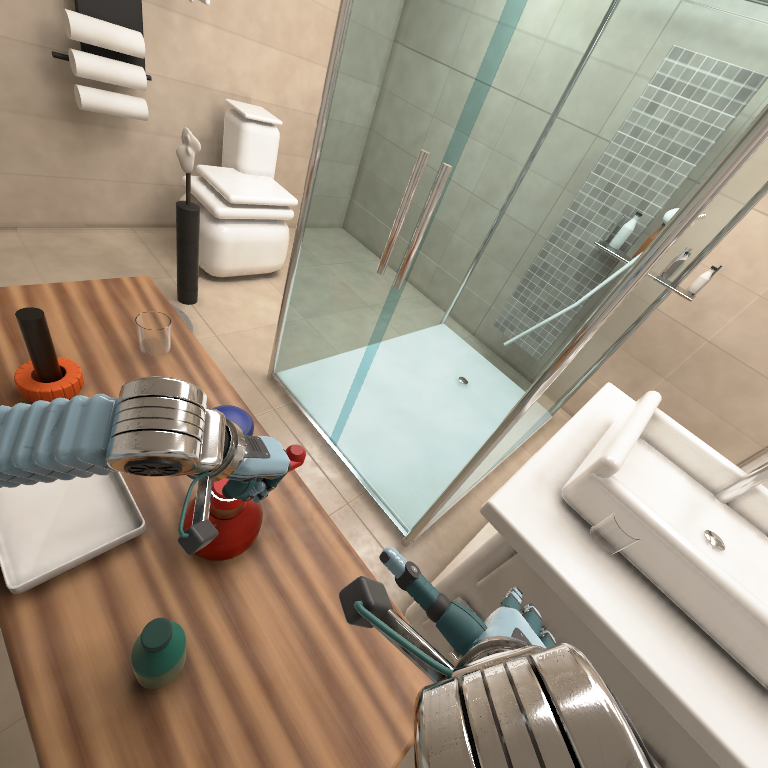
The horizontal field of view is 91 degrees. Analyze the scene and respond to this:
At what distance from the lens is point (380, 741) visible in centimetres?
51.9

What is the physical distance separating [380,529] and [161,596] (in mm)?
1145

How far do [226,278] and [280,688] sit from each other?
247.9 cm

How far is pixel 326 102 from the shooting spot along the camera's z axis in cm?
120.6

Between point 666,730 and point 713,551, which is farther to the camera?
point 713,551

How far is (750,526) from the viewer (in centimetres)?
103.7

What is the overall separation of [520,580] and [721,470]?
0.68m

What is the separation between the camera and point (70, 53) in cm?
177.1

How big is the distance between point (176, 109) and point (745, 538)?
130.66 inches

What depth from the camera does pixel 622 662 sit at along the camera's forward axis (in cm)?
71.3

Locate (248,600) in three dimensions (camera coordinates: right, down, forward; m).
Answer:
(-0.211, 0.337, 0.584)

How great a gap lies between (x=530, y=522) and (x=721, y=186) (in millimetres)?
721

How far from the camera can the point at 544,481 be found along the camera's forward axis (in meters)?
0.93

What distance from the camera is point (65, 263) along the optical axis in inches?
82.80

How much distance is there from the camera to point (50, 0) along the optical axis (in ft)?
5.65

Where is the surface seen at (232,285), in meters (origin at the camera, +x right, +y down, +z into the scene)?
(-1.006, -0.654, 2.494)

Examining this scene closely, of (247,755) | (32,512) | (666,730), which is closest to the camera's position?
(247,755)

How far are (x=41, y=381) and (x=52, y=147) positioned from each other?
2.21 metres

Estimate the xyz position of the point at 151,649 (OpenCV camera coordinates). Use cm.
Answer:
(-24.9, 28.4, 40.2)

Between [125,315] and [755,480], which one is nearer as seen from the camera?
[125,315]

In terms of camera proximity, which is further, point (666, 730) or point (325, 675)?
point (666, 730)

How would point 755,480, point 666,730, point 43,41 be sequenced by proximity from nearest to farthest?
1. point 666,730
2. point 755,480
3. point 43,41

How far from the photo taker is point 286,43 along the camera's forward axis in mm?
2448
